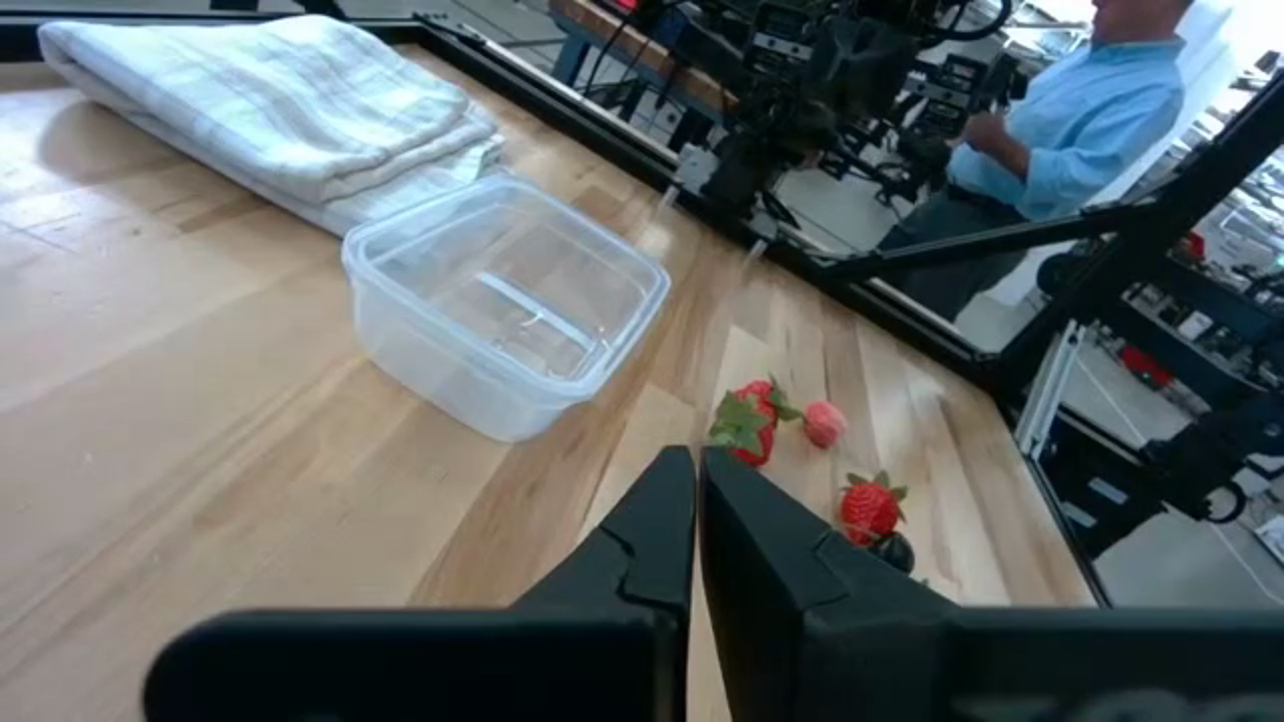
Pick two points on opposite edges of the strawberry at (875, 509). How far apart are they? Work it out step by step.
Actual span: about 3.4 cm
Endpoints: (841, 504), (902, 514)
Span in the image = sqrt((902 - 841)^2 + (514 - 504)^2) = 62 px
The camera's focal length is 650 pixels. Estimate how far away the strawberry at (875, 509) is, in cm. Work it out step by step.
Distance from the camera = focal length * actual span / span in the image = 650 * 3.4 / 62 = 35.6 cm
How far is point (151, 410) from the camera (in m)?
0.224
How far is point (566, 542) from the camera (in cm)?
26.9
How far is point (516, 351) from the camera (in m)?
0.353
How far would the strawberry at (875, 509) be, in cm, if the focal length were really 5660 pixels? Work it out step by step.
Distance from the camera = focal length * actual span / span in the image = 5660 * 3.4 / 62 = 310.4 cm
